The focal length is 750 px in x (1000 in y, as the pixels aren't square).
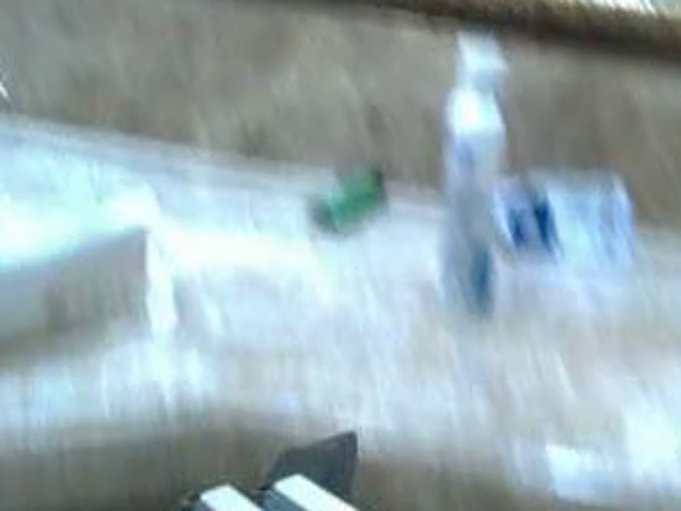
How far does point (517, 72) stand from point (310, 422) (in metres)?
0.401

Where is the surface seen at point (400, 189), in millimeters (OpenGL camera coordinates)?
(62, 50, -758)

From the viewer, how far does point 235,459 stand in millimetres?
396

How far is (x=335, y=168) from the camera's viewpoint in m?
0.775

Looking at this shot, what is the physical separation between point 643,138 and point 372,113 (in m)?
0.267

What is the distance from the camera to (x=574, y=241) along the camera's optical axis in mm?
628

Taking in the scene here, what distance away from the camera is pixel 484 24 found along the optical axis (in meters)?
0.696

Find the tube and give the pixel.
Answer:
[347,198]

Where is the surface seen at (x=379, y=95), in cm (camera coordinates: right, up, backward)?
(4.1, 12.0, -74.8)

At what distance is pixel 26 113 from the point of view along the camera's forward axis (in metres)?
0.877

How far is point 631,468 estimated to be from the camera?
1.200ft

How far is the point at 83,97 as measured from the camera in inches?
33.50

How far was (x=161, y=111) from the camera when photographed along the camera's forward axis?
2.709ft
